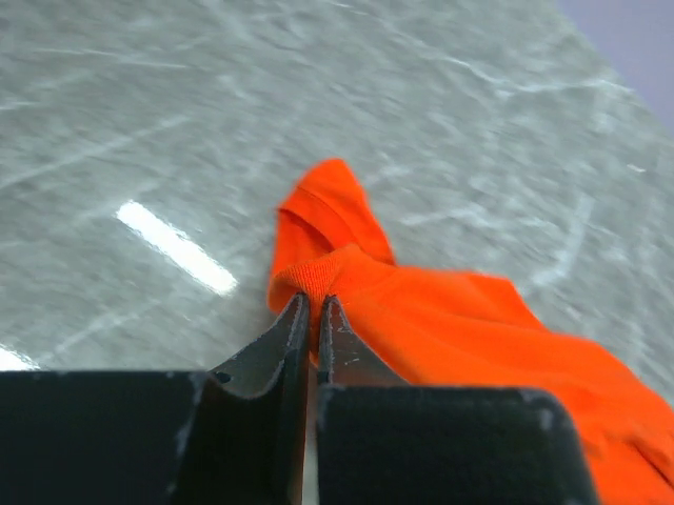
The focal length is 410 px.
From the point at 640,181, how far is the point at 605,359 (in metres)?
0.230

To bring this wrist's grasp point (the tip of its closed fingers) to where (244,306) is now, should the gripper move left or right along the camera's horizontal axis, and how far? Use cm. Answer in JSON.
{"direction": "left", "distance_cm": 5.7}

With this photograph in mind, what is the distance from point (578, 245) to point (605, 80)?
210mm

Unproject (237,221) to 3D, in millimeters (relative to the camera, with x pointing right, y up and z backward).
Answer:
(-70, 24, -293)

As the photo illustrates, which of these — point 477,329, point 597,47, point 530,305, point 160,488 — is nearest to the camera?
point 160,488

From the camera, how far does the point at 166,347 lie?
26.4cm

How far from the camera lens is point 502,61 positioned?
0.415 meters

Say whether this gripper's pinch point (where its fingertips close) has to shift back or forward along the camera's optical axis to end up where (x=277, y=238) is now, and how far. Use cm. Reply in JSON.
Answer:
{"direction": "forward", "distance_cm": 14.8}

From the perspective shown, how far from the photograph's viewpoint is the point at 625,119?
0.468m

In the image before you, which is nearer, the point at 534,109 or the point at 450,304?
the point at 450,304

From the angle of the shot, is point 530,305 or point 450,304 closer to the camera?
point 450,304

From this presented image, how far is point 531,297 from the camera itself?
377 millimetres

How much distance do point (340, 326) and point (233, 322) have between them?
187 millimetres

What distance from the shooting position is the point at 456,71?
0.390 meters

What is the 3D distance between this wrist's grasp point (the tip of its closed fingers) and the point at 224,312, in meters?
0.150

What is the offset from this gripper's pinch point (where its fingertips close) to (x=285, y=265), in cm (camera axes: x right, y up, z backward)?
(-2.9, 1.0, -14.1)

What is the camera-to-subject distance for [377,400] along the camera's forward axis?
0.107 feet

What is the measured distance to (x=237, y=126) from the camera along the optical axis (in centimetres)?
30.5

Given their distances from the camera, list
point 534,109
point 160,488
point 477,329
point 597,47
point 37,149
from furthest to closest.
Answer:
point 597,47 → point 534,109 → point 477,329 → point 37,149 → point 160,488

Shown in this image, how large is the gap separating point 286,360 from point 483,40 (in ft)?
1.415

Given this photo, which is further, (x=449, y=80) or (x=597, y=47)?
(x=597, y=47)

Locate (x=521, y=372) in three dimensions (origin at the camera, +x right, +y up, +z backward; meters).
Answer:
(0.143, -0.091, -0.315)

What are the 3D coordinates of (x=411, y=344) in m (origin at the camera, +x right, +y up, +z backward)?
(0.051, -0.060, -0.278)

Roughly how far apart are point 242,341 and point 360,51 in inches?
10.30

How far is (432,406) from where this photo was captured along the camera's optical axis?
0.106 feet

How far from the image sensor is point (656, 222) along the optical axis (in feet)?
1.506

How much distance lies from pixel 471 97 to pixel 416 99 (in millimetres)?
63
